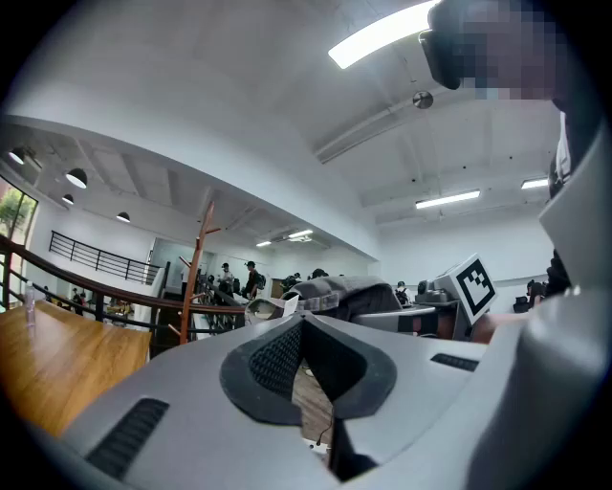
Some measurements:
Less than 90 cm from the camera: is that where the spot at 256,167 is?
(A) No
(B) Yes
A
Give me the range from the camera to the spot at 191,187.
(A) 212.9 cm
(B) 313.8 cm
B
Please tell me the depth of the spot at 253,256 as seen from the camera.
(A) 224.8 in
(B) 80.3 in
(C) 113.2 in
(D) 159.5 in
A
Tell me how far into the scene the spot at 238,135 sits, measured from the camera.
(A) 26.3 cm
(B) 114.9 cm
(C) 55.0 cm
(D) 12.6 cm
B
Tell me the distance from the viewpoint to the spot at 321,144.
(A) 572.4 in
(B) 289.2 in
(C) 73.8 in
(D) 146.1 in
C
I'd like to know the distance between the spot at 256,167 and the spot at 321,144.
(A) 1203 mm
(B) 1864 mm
A
